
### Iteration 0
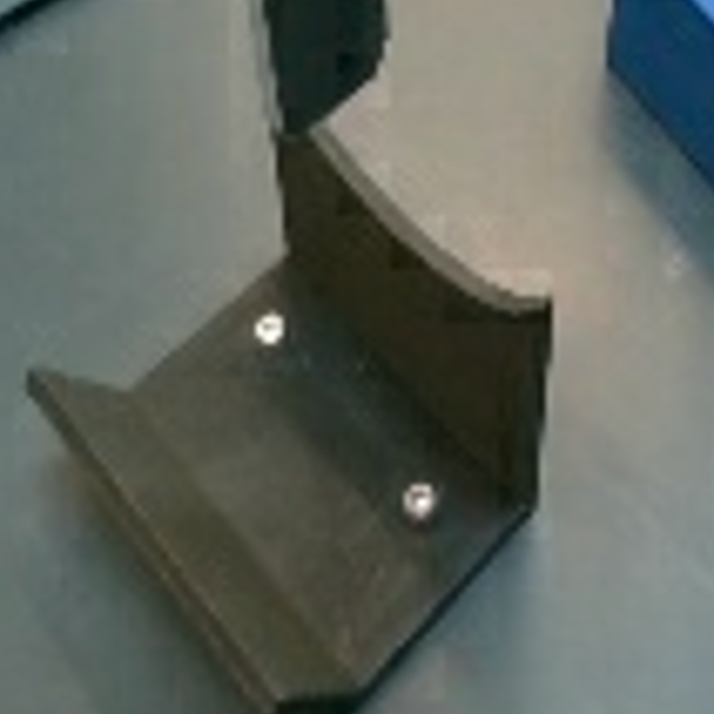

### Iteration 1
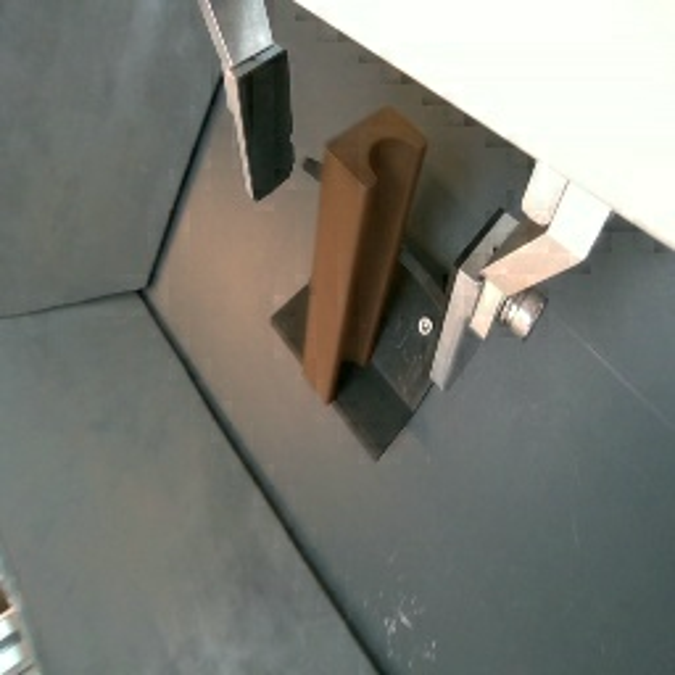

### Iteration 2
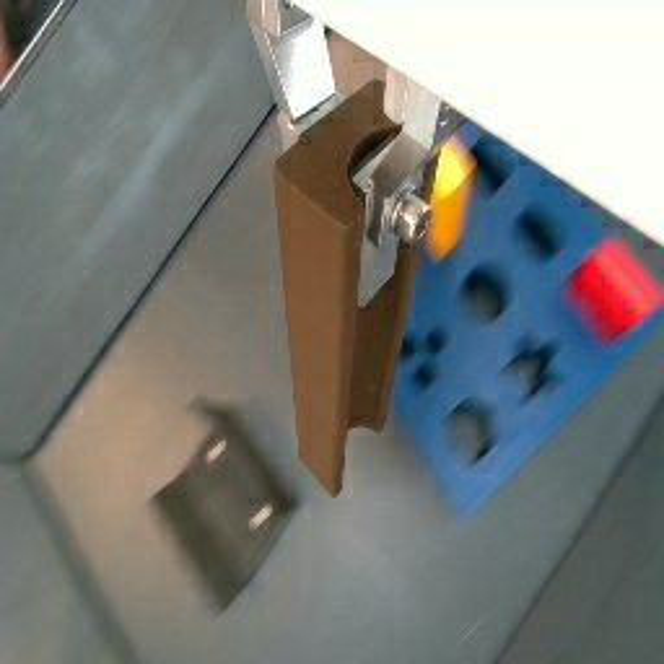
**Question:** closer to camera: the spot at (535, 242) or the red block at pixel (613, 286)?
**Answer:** The nearer one is the red block at pixel (613, 286).

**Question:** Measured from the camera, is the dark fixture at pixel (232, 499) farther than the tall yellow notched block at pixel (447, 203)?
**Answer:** yep

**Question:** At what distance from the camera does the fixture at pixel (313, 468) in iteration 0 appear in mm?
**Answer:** That's 345 mm.

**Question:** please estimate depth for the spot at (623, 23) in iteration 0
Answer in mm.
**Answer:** Roughly 431 mm from the viewpoint.

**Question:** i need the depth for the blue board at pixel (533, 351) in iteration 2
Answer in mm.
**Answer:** Roughly 366 mm.

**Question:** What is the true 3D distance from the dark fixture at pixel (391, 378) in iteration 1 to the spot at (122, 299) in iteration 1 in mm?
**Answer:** They're about 329 mm apart.

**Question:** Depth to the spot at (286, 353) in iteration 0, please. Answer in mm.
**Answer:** The camera is 370 mm from the spot at (286, 353) in iteration 0.

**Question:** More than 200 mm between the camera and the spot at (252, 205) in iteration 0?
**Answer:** yep

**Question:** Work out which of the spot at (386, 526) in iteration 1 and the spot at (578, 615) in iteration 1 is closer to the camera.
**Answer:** The nearer one is the spot at (578, 615) in iteration 1.

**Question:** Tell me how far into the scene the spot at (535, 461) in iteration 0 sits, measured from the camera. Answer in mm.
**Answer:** The spot at (535, 461) in iteration 0 sits about 324 mm away.

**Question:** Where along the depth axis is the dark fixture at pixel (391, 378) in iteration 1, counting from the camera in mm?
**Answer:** Roughly 314 mm.

